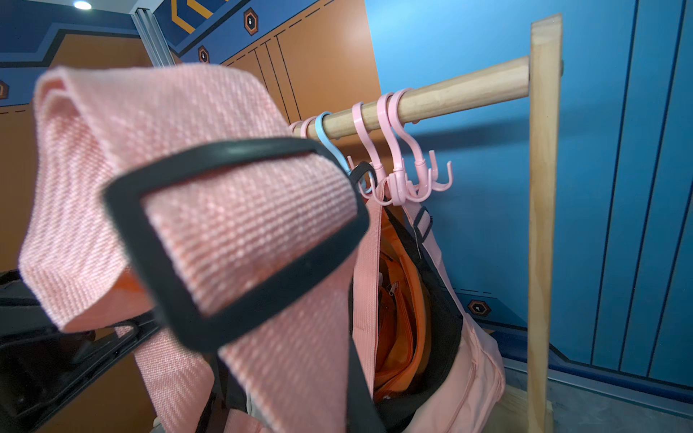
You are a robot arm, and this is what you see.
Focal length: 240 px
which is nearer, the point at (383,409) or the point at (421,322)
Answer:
point at (383,409)
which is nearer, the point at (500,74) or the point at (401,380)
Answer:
point at (500,74)
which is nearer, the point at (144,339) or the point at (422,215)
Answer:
point at (144,339)
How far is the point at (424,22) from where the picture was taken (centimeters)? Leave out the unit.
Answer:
38.9
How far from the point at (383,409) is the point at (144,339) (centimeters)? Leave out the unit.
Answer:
34.7
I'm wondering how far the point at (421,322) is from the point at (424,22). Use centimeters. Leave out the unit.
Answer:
46.1
